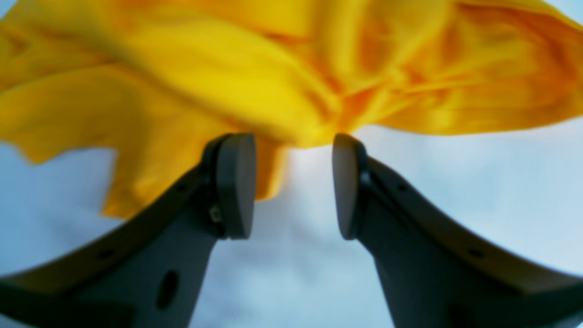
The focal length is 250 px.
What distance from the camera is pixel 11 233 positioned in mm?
179

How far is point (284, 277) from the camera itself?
0.189m

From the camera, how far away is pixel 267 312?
18.8 centimetres
